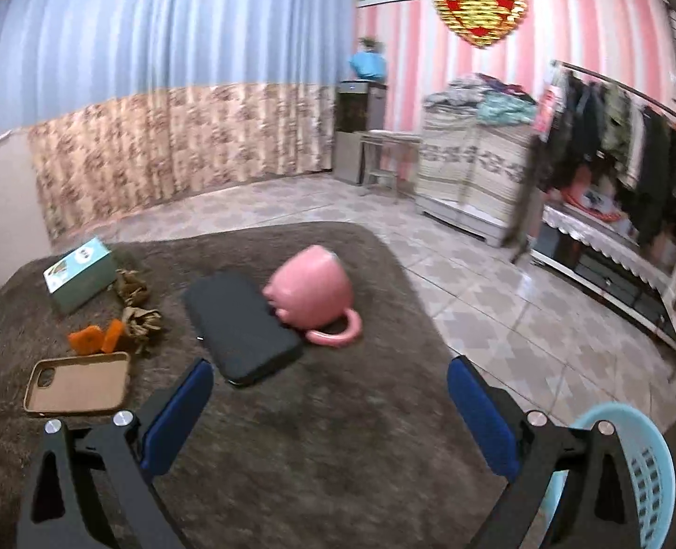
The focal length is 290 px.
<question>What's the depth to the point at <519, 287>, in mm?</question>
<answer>About 1346 millimeters</answer>
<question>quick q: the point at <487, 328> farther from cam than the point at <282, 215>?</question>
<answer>No</answer>
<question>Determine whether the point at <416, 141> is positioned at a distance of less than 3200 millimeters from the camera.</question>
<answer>Yes</answer>
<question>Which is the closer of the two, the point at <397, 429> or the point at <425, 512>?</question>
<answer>The point at <425, 512></answer>
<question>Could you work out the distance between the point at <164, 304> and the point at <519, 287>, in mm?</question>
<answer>About 1583 millimeters</answer>
